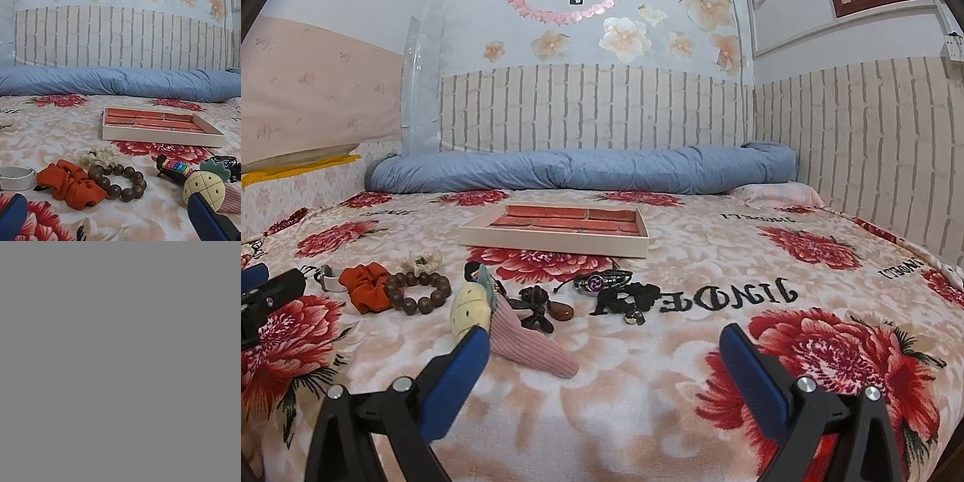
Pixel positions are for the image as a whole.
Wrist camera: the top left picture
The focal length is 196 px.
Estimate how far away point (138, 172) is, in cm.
31.4
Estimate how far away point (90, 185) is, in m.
0.26
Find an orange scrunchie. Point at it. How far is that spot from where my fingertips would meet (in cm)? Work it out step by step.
Where the fingertips would meet: pixel (106, 191), depth ≈ 13.1 cm
Orange scrunchie: pixel (72, 184), depth ≈ 24.8 cm
Ahead = object depth - fingertip depth = 24.8 - 13.1 = 11.7 cm
Right of the fingertips ≈ -4.4 cm
Down from the fingertips ≈ 2.3 cm
Total distance = √(ahead² + right² + down²) = √(11.7² + (-4.4)² + 2.3²) = 12.7 cm
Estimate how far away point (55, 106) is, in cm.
76.5
